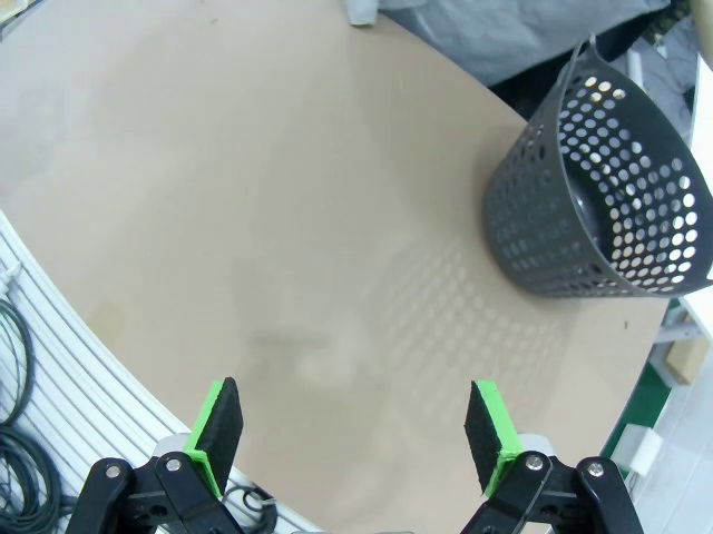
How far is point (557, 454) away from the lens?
44.7 centimetres

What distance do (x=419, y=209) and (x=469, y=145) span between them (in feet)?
0.408

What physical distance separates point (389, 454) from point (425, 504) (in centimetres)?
7.9

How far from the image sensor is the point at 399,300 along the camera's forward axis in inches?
17.59

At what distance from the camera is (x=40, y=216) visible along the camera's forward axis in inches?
15.43

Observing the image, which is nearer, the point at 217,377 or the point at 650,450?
the point at 217,377

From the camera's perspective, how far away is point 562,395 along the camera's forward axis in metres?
0.460

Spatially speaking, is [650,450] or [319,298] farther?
[650,450]

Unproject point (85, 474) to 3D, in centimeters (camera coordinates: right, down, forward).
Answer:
(-41.9, 30.0, 46.3)

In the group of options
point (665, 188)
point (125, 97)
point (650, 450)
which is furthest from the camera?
point (650, 450)

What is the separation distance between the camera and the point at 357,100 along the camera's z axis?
0.486 m

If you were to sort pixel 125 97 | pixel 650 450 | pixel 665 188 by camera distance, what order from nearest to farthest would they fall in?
pixel 665 188
pixel 125 97
pixel 650 450

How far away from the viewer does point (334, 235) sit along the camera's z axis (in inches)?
17.65

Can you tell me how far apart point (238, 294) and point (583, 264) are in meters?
0.342

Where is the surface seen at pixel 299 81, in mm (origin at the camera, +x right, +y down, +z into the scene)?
(-77, -257, 479)

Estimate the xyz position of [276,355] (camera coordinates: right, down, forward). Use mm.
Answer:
(-86, 81, 415)

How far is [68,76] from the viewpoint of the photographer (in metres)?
0.429

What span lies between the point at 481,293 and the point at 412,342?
104mm

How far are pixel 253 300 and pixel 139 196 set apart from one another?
188mm

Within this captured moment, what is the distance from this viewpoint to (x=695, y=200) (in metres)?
0.334

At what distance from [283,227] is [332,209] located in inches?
2.34

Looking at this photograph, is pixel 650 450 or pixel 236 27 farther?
pixel 650 450

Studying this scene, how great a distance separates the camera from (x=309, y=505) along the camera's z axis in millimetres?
390
